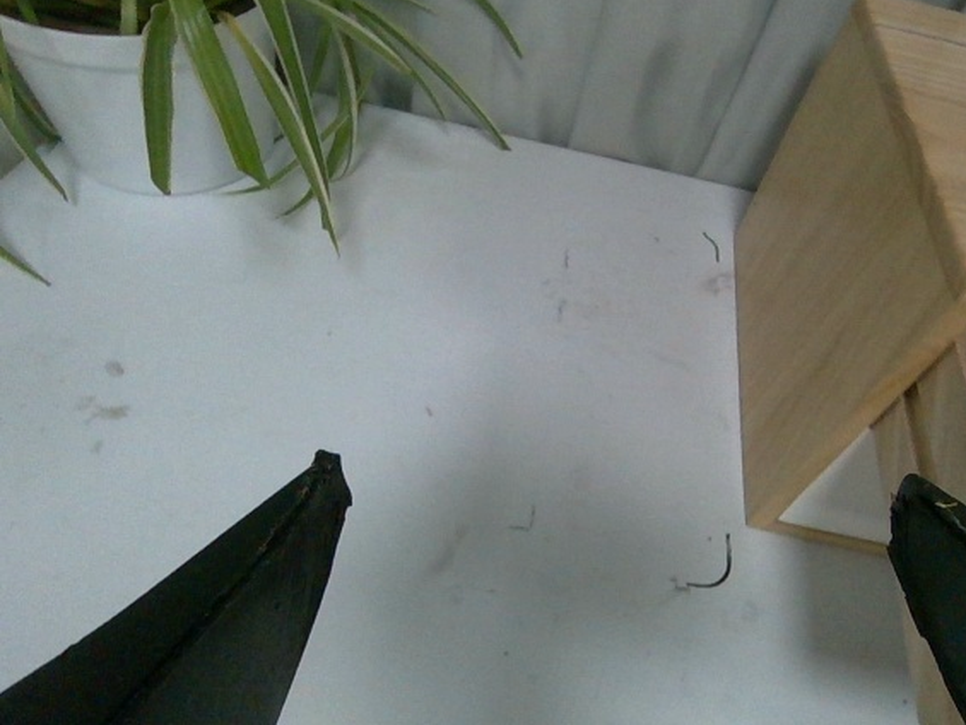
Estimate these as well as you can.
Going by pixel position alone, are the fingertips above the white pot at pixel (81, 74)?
No.
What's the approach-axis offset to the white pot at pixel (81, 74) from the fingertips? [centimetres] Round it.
Something like 33cm.
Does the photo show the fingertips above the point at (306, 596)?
Yes.
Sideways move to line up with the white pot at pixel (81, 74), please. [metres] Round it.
Estimate: 0.28m left.
